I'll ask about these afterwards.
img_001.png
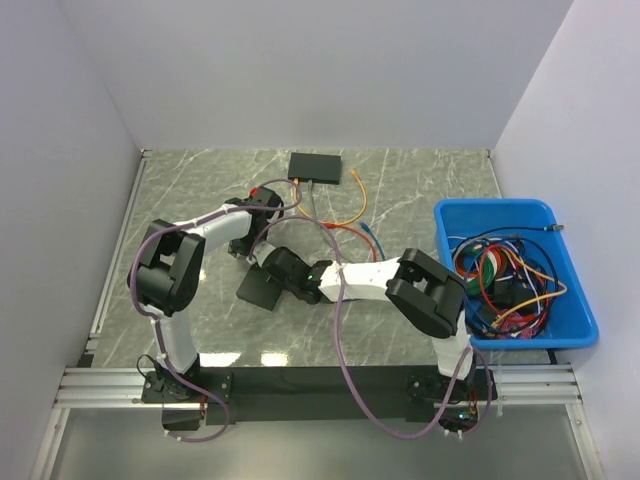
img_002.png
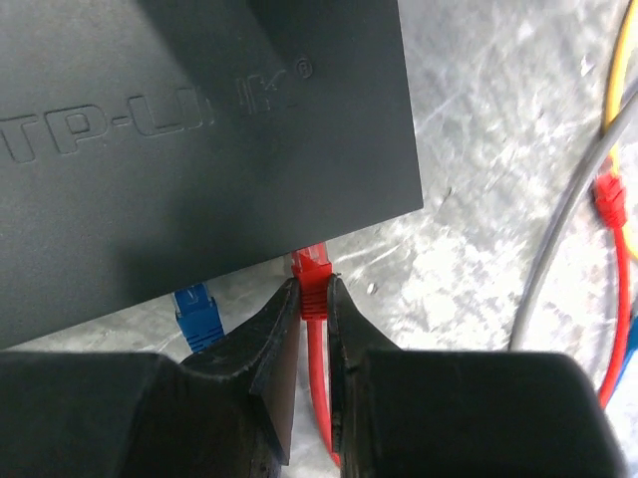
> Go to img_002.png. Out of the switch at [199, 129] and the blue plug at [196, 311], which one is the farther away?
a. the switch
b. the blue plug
b
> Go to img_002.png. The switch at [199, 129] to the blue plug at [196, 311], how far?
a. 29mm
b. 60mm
b
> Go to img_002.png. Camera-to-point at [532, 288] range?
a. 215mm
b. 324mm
a
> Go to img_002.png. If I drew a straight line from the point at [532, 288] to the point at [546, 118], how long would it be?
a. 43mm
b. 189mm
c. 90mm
c
